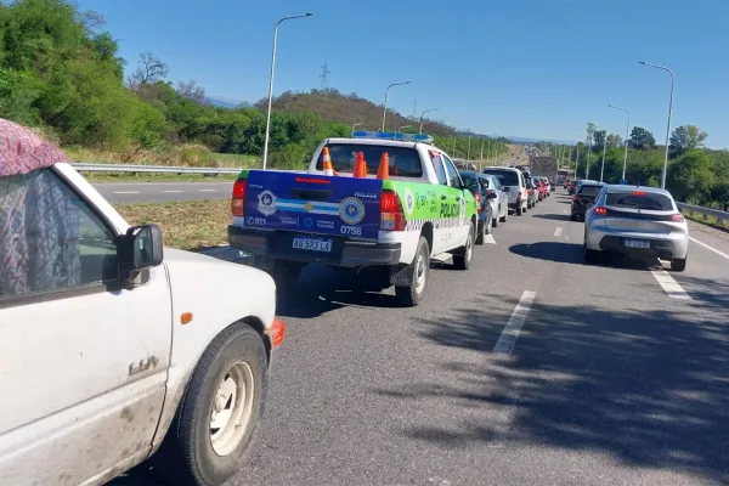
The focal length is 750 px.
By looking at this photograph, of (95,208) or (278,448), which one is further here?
(278,448)

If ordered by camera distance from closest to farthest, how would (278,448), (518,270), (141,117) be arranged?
(278,448), (518,270), (141,117)

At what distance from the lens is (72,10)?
52.2 m

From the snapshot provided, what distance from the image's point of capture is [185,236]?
12.7m

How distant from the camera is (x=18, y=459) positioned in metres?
2.59

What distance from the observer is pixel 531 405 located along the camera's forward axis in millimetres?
5633

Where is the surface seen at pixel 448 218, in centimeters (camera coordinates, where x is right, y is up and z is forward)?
(117, 35, 1041)

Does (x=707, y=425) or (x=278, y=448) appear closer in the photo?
(x=278, y=448)

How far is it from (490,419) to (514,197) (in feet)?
76.9

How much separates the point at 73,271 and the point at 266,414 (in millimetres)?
2387

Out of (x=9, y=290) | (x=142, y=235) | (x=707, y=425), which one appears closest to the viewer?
(x=9, y=290)

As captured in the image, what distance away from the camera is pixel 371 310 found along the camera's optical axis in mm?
8695

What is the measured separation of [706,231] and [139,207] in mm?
20415

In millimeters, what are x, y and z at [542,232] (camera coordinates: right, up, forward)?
(5104, 296, 21531)

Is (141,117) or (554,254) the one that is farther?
(141,117)

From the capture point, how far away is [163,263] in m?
3.55

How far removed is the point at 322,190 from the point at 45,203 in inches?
196

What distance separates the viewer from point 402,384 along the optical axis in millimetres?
5949

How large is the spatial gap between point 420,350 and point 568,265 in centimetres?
792

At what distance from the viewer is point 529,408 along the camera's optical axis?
5547 mm

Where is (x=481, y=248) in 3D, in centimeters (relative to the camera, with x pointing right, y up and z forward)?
(254, -12, 1630)

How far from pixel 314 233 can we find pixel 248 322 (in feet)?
12.5

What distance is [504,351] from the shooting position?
23.5 ft
